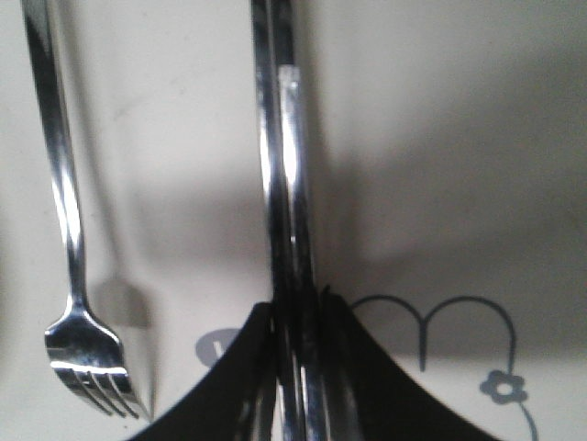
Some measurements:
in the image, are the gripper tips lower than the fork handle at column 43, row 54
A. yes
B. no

A.

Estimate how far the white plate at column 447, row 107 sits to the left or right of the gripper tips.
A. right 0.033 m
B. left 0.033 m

A.

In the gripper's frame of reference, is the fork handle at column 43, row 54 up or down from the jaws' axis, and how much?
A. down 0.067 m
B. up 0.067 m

B.

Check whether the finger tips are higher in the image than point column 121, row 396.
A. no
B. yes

B.

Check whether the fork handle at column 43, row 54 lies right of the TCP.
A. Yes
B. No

B.

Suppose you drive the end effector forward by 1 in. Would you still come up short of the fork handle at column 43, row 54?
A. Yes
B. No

B.

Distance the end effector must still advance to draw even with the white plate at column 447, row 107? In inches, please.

0.3 in.

